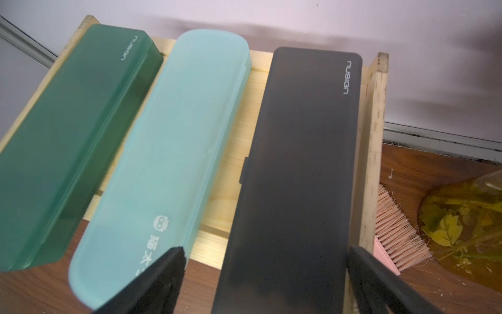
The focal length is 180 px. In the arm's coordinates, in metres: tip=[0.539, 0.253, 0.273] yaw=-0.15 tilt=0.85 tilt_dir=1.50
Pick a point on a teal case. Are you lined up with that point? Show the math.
Teal case: at (147, 217)
Going straight down, the gripper lands at: (258, 257)
Error right in the image ≈ -0.082 m
Error up in the image ≈ 0.021 m
Image right, in the arm's axes = (cos(yaw), sin(yaw)) = (cos(-0.15), sin(-0.15)) = (0.989, -0.149)
Image up, in the arm's axes = (-sin(yaw), cos(yaw)) = (0.149, 0.989)
Move = error right * image right + error up * image up = -0.082 * (0.989, -0.149) + 0.021 * (0.149, 0.989) = (-0.078, 0.033) m
New position = tip + move = (0.539, 0.253) + (-0.078, 0.033) = (0.461, 0.286) m
Length of the move = sqrt((-0.078)^2 + 0.033^2) = 0.085 m
Lined up (within 0.02 m)? 0.085 >= 0.02, so no
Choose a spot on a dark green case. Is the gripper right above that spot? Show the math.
Dark green case: at (56, 156)
Going straight down, the gripper lands at: (258, 257)
Error right in the image ≈ -0.165 m
Error up in the image ≈ 0.064 m
Image right, in the arm's axes = (cos(yaw), sin(yaw)) = (cos(-0.15), sin(-0.15)) = (0.989, -0.149)
Image up, in the arm's axes = (-sin(yaw), cos(yaw)) = (0.149, 0.989)
Move = error right * image right + error up * image up = -0.165 * (0.989, -0.149) + 0.064 * (0.149, 0.989) = (-0.154, 0.088) m
New position = tip + move = (0.539, 0.253) + (-0.154, 0.088) = (0.385, 0.341) m
Length of the move = sqrt((-0.154)^2 + 0.088^2) = 0.177 m
Lined up (within 0.02 m)? 0.177 >= 0.02, so no
